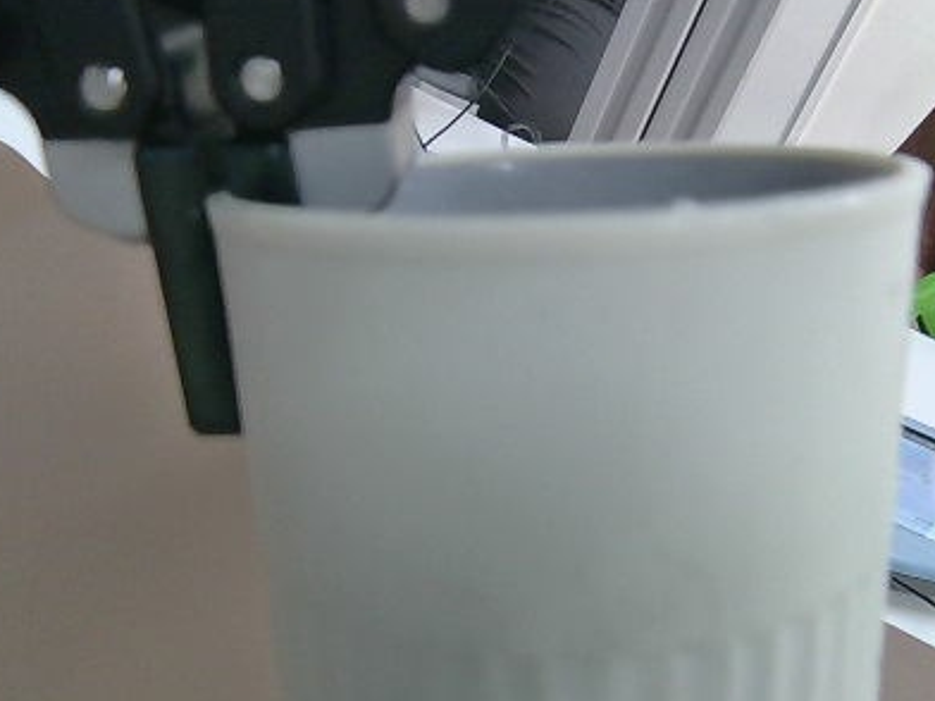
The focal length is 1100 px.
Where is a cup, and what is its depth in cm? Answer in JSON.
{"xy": [571, 394], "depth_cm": 11.7}
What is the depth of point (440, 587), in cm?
12.7
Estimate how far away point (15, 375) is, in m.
0.518
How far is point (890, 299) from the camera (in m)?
0.130
